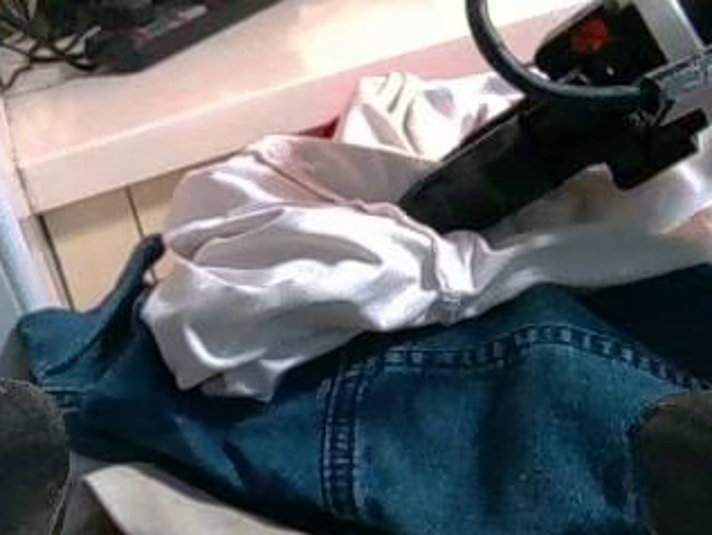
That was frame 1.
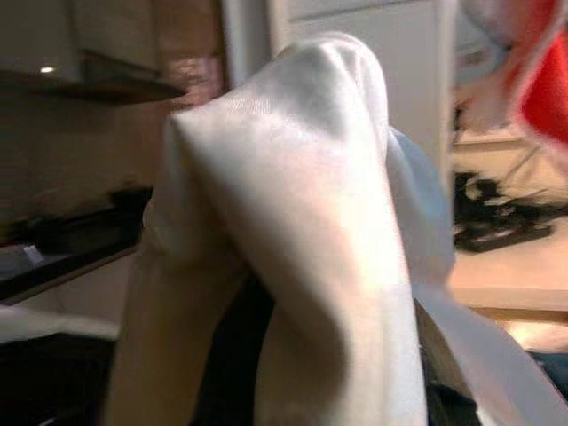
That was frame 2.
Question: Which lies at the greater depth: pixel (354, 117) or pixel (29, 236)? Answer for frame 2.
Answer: Looks like pixel (29, 236).

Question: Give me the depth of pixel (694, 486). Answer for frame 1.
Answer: The depth is 9.2 centimeters.

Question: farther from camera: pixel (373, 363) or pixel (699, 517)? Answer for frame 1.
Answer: Pixel (373, 363) is farther.

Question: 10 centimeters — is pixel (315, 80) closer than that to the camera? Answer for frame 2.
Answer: yes

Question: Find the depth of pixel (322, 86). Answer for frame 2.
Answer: 6.7 centimeters, roughly.

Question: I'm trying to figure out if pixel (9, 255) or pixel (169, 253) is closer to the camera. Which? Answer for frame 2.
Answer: Pixel (169, 253), by the look of it.

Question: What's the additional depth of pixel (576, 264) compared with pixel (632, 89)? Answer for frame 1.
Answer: Looks like 4.8 centimeters.

